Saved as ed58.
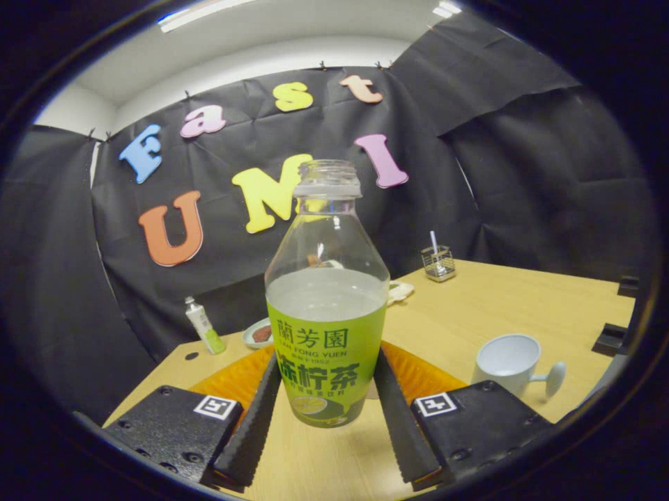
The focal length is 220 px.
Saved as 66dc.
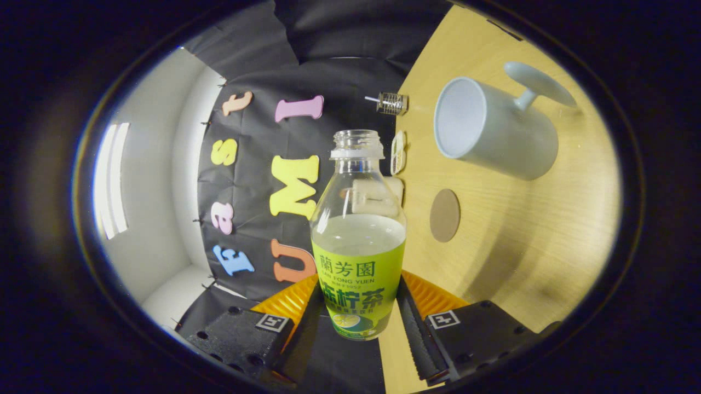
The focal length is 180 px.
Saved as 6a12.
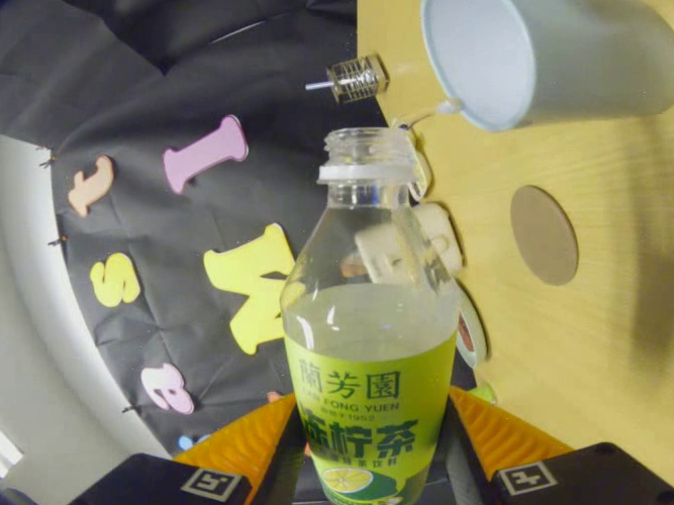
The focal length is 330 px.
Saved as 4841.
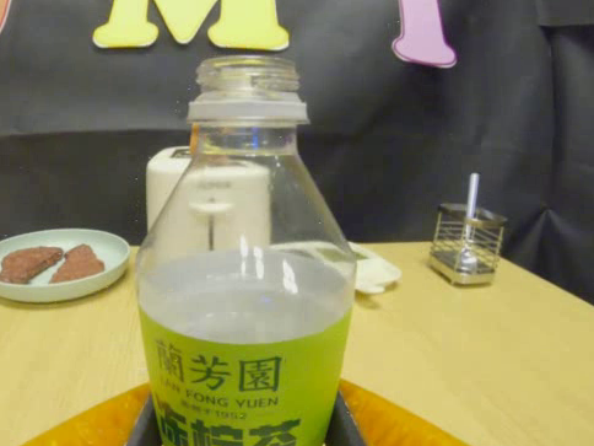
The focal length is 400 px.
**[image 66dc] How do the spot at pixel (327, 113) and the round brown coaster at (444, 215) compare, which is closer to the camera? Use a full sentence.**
Between the spot at pixel (327, 113) and the round brown coaster at (444, 215), the one more in the foreground is the round brown coaster at (444, 215).

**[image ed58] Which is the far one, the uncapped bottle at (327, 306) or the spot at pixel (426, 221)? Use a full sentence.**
Between the uncapped bottle at (327, 306) and the spot at pixel (426, 221), the object deeper in the scene is the spot at pixel (426, 221).

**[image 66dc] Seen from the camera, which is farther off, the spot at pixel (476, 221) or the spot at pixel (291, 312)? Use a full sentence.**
Of the spot at pixel (476, 221) and the spot at pixel (291, 312), the more remote from the camera is the spot at pixel (476, 221).

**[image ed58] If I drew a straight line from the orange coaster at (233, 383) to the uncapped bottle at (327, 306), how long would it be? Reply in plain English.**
Straight-line distance, the orange coaster at (233, 383) to the uncapped bottle at (327, 306): 2.7 inches.

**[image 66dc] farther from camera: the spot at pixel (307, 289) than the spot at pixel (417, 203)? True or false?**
false

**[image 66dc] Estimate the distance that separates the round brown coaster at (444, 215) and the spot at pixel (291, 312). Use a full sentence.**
As the crow flies, the round brown coaster at (444, 215) to the spot at pixel (291, 312) is 10.8 inches.

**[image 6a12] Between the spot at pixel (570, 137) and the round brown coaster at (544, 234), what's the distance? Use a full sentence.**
From the spot at pixel (570, 137) to the round brown coaster at (544, 234) it is 4.2 inches.

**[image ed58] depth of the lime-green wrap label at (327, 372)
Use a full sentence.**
The lime-green wrap label at (327, 372) is at a depth of 3.6 inches.

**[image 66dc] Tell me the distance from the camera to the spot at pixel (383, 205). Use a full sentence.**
The z-distance from the camera to the spot at pixel (383, 205) is 3.6 inches.

